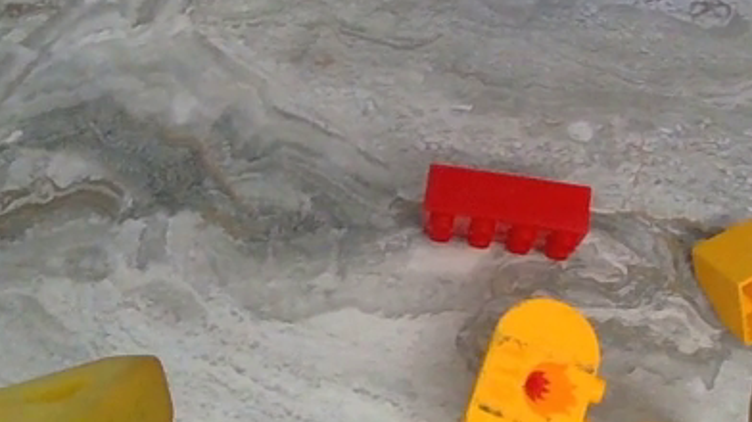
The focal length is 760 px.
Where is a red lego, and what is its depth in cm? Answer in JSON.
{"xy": [482, 206], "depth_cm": 28.8}
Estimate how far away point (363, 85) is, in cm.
34.3
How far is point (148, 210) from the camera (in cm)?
31.5
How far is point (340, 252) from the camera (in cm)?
31.0
